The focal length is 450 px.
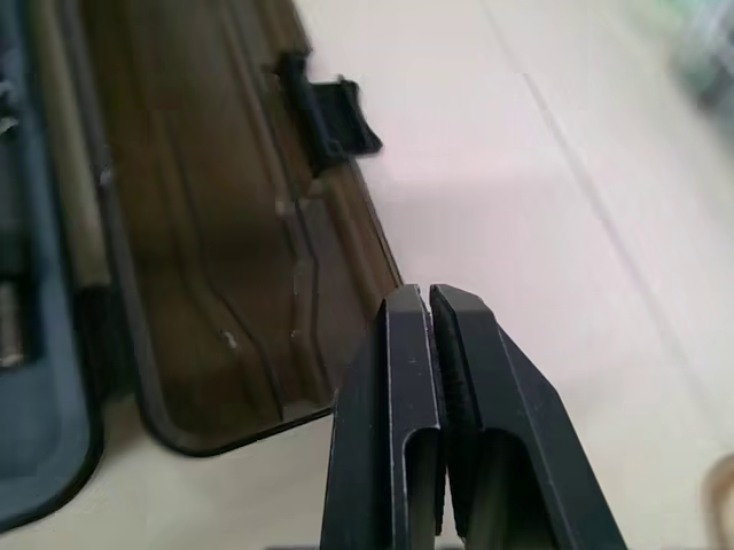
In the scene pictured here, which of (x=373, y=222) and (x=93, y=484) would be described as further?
(x=373, y=222)

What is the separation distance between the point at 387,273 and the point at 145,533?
0.10 m

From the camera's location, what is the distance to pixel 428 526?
62 millimetres

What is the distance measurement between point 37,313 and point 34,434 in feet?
0.09

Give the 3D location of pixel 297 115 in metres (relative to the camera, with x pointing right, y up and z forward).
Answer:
(-0.025, 0.063, 0.177)

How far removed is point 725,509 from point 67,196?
0.28 meters

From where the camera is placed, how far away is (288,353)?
0.14m

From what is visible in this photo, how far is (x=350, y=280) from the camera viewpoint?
6.24 inches

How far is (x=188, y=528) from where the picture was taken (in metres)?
0.10

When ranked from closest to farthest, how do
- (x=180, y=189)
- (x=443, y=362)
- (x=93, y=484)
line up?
(x=443, y=362) → (x=93, y=484) → (x=180, y=189)

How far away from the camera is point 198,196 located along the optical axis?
0.15 meters

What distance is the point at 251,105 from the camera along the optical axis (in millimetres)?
172

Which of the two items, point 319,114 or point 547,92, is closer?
point 319,114

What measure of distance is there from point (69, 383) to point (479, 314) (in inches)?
3.42

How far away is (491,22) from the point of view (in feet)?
0.95

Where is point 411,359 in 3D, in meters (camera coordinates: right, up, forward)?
(0.008, -0.013, 0.069)

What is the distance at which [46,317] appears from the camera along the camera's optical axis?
99 millimetres

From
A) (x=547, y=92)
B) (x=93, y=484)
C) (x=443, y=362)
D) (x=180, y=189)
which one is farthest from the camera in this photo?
(x=547, y=92)

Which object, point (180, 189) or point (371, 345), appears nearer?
point (371, 345)

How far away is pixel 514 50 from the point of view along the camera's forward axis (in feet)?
0.94

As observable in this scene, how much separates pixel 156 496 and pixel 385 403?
0.234 ft

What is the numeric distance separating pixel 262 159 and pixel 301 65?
0.159ft

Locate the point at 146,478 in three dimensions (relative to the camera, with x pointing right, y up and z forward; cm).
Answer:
(-4.9, -4.7, 10.3)
